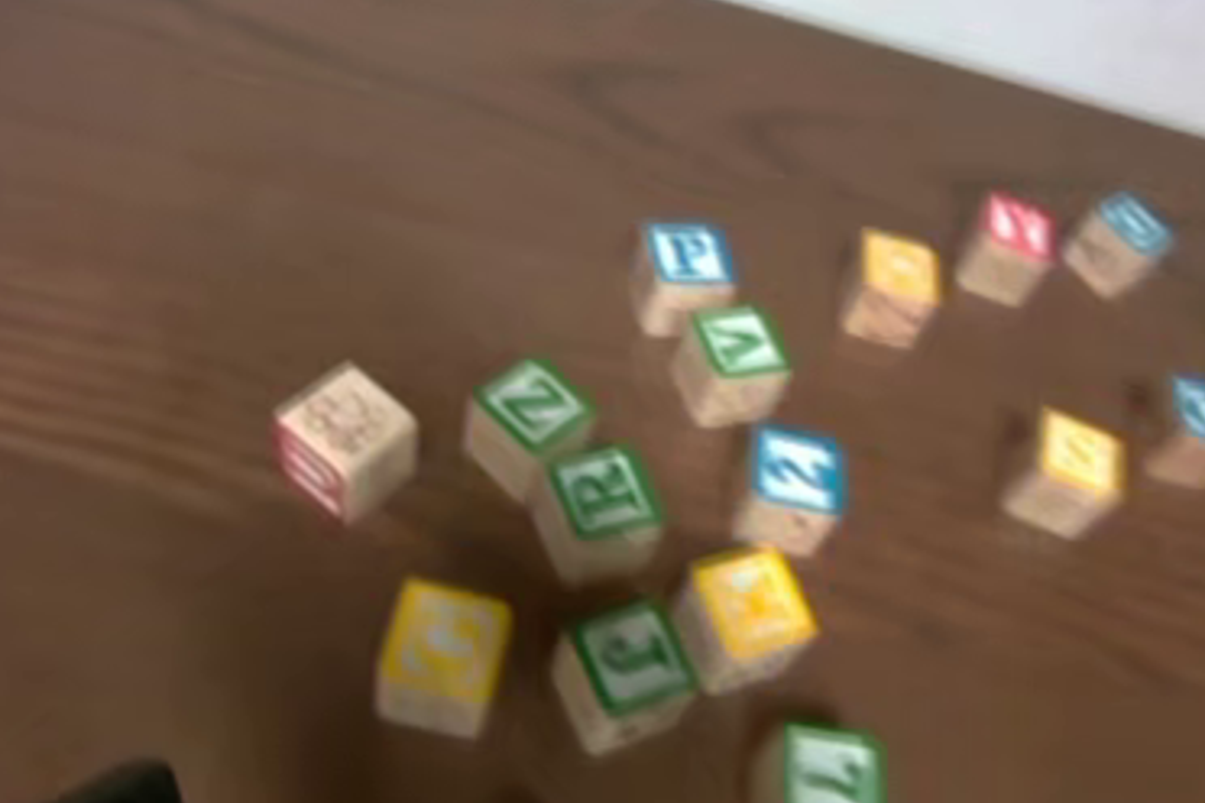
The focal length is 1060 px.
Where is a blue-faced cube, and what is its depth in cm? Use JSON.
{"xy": [685, 276], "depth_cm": 38.9}
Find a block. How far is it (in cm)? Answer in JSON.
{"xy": [344, 429], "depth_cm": 31.8}
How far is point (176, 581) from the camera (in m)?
0.312
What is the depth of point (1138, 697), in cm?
37.4
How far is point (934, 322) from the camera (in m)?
0.454
